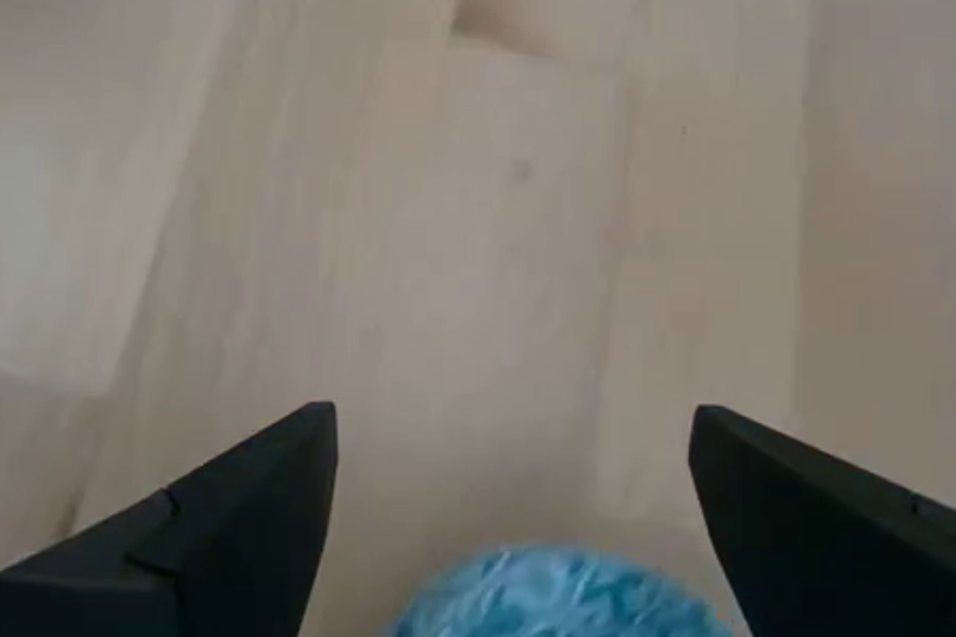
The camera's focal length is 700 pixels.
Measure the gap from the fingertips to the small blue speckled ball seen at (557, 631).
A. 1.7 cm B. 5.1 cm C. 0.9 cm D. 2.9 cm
D.
